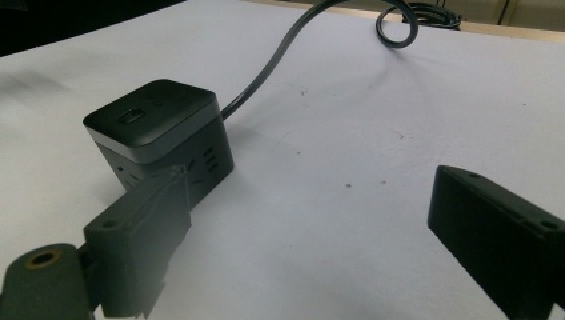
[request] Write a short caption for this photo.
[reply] Gripper near a cube power strip
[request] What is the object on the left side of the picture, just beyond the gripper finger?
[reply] It looks like a dark cube-shaped power strip with outlet slots in its sides.
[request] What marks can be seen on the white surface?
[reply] The white surface has a few small dark specks and faint smudges.
[request] distance camera pixel <57, 44>
Round it.
[reply] From the viewpoint of this photo, pixel <57, 44> is 47 cm away.
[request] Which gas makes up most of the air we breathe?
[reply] Nitrogen
[request] Estimate the real-world distance between the cube socket located at <160, 130> and pixel <483, 132>. Round it.
[reply] From the cube socket located at <160, 130> to pixel <483, 132> it is 21 cm.
